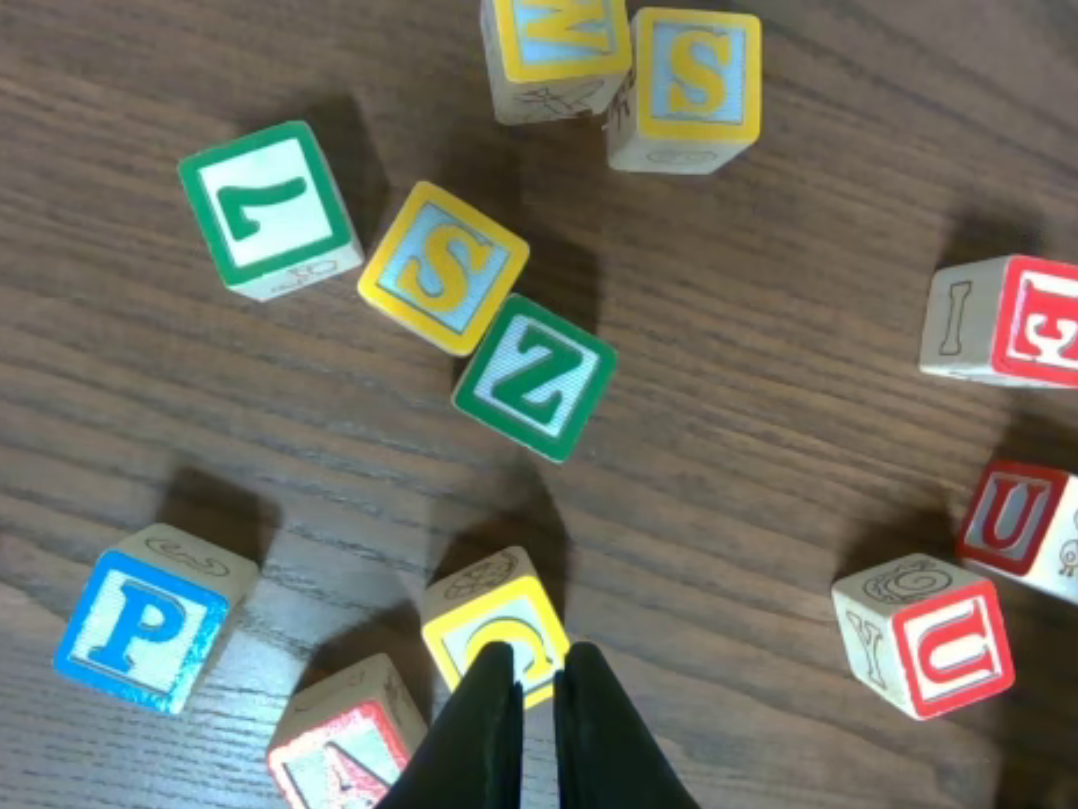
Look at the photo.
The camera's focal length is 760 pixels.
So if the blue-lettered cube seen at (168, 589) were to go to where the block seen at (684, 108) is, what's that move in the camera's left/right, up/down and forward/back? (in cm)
right by 11.6 centimetres / up by 11.0 centimetres / forward by 0.9 centimetres
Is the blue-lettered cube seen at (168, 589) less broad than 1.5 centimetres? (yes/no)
no
